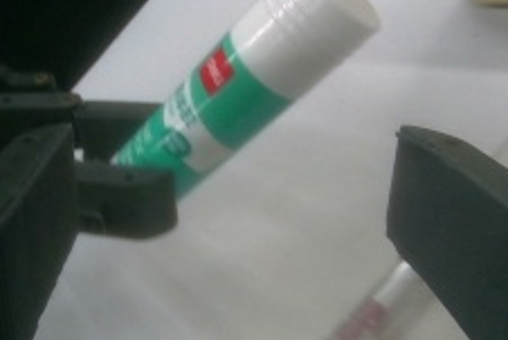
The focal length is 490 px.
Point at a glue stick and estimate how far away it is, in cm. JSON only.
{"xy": [313, 19], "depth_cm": 10.6}
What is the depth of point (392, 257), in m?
0.173
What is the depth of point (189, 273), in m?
0.230
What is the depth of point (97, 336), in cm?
24.2
